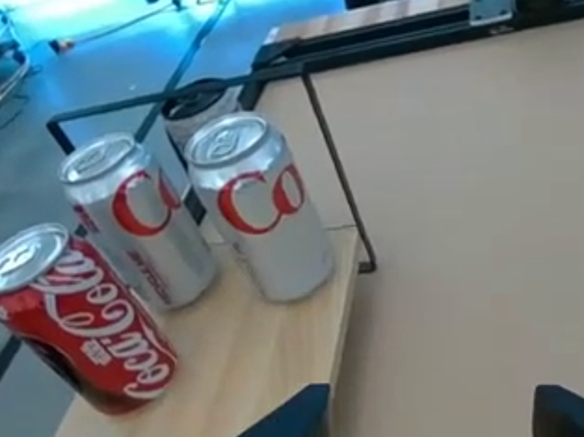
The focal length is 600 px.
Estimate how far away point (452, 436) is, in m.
0.384
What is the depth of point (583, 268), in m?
0.455
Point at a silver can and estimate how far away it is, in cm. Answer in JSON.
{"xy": [134, 216], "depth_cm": 40.0}
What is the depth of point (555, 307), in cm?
43.8
